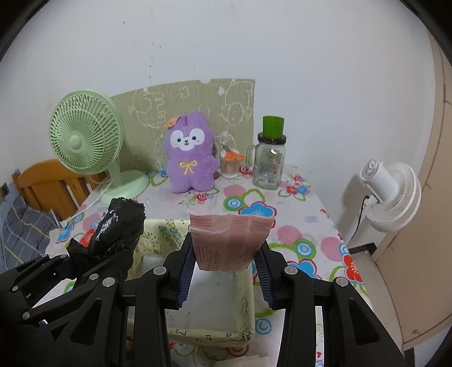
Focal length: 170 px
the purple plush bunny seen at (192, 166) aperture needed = 12 centimeters
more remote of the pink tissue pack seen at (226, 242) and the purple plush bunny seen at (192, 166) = The purple plush bunny
